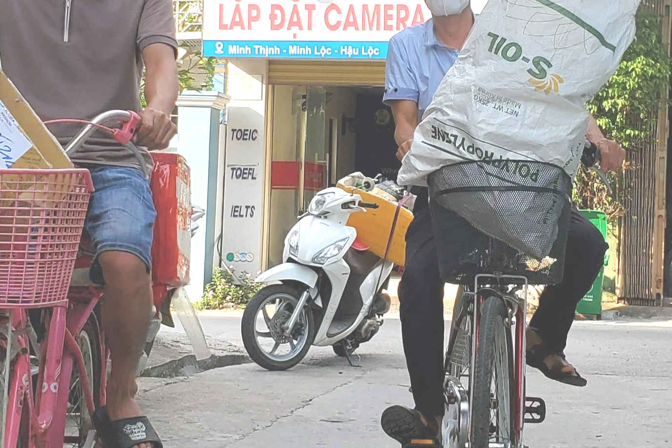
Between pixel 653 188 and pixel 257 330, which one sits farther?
pixel 653 188

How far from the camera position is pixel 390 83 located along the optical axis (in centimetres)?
446

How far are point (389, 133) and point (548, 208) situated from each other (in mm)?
16131

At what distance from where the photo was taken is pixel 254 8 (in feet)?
50.6

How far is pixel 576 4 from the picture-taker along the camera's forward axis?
3576 millimetres

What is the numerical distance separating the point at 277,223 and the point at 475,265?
12.5 m

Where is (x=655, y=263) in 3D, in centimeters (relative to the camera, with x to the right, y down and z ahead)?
(363, 45, 1513)

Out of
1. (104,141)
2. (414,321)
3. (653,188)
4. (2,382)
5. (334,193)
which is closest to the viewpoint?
(2,382)

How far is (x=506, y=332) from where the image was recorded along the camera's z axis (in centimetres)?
376

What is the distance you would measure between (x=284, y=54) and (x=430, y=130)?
11.8 metres

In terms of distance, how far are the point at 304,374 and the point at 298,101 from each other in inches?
337

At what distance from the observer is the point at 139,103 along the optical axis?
149 inches

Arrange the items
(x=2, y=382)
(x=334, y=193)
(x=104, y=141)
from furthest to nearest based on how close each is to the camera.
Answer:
(x=334, y=193), (x=104, y=141), (x=2, y=382)

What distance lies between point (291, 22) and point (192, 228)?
327 inches

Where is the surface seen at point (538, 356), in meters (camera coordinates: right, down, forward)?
(0.67, 0.44, 4.38)

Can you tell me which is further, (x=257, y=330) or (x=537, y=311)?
(x=257, y=330)

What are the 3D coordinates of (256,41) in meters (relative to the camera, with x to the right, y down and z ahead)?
(-0.94, -2.18, 15.40)

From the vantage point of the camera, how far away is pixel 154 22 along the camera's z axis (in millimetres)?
3700

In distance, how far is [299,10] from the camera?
15.3 m

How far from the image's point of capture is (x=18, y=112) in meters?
2.91

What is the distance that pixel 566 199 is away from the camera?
371 cm

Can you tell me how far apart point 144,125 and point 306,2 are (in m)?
12.2

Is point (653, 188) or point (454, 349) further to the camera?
point (653, 188)
